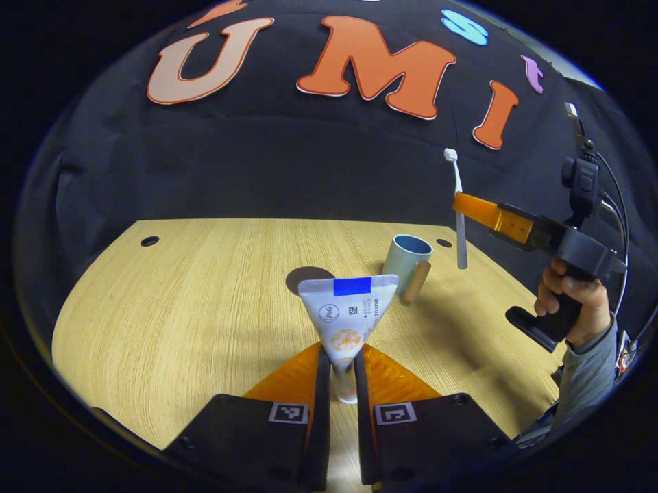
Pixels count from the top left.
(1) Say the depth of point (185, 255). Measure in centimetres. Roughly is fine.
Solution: 47
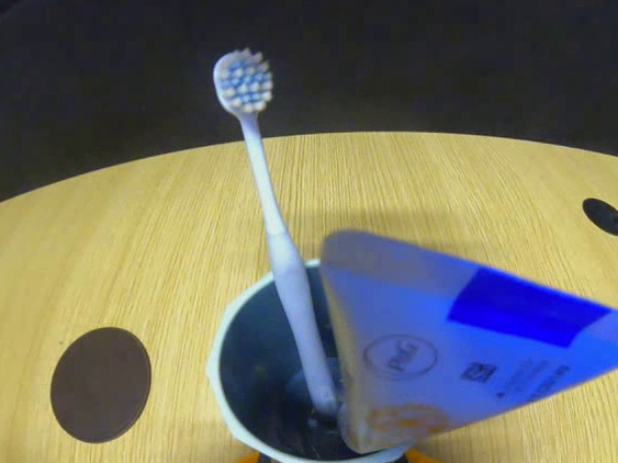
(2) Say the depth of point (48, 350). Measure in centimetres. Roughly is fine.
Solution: 21
